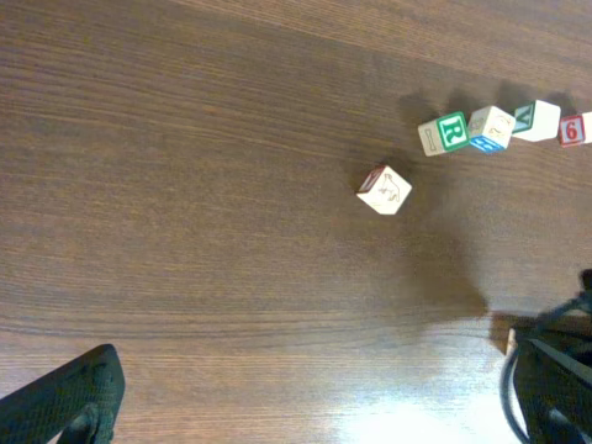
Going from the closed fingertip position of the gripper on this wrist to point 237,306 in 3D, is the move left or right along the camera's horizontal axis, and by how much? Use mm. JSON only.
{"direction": "left", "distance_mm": 54}

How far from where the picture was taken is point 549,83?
408mm

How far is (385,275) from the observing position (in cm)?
36.9

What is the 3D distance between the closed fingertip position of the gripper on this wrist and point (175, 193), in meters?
0.258

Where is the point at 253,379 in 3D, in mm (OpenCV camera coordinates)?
(-36, 134, 343)

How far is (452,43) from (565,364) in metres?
0.379

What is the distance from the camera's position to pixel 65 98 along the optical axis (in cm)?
30.7

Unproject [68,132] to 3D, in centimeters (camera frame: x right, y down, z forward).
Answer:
(-16.9, -6.7, 30.8)

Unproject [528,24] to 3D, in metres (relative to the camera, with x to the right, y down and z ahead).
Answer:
(0.243, -0.207, 0.401)

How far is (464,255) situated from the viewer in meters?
0.388

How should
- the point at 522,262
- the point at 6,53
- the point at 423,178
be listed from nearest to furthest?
the point at 6,53, the point at 423,178, the point at 522,262

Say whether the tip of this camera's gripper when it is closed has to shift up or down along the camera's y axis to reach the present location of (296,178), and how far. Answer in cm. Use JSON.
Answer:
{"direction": "up", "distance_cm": 7.2}

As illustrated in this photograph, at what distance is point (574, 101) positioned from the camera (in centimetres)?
41.7

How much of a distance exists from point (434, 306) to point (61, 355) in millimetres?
320

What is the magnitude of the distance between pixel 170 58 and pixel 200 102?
0.132ft

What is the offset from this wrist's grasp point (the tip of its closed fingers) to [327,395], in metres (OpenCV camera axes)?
(0.023, 0.122, 0.263)

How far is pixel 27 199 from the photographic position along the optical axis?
11.93 inches

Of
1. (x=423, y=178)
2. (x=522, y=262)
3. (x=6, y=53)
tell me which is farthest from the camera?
(x=522, y=262)

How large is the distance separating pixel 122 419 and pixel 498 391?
1.171 feet

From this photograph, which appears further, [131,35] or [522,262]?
[522,262]

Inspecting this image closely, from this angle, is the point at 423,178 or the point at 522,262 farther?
the point at 522,262

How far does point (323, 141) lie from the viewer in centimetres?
35.3

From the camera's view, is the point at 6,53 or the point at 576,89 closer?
the point at 6,53

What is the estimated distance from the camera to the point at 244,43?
336 millimetres

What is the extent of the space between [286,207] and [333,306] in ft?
0.321

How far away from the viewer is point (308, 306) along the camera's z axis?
13.89 inches

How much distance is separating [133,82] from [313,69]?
0.147 meters
